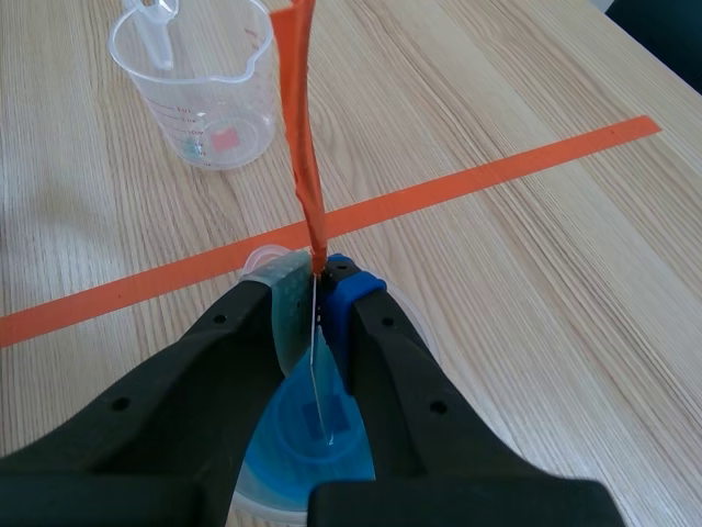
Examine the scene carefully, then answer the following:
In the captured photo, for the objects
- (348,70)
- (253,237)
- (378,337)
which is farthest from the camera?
(348,70)

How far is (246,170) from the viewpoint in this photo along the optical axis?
312 millimetres

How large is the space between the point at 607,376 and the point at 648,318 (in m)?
0.051

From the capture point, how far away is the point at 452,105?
1.156ft

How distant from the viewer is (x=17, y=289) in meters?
0.265

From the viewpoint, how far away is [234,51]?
30.5 centimetres

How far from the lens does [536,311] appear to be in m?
0.267

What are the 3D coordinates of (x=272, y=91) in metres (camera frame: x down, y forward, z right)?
(-0.111, 0.280, -0.056)

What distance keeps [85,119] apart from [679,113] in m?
0.485

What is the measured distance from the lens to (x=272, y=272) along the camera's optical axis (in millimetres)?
109

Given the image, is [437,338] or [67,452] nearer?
[67,452]

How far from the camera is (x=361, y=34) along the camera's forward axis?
15.57 inches

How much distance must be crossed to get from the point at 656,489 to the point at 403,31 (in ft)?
1.297

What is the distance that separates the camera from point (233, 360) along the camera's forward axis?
86 millimetres

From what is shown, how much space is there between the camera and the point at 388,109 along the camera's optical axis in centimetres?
34.8

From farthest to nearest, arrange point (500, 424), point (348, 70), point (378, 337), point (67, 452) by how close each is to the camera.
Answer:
point (348, 70)
point (500, 424)
point (378, 337)
point (67, 452)

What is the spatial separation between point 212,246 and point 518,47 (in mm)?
326

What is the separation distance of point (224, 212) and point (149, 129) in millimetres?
104

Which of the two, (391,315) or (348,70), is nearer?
(391,315)

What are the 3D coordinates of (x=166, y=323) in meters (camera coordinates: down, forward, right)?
(0.037, 0.256, -0.115)

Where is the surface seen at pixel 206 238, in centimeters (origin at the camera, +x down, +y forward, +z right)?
(-1.5, 28.5, -10.1)

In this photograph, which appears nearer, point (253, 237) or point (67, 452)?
point (67, 452)

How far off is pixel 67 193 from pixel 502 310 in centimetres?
30.7
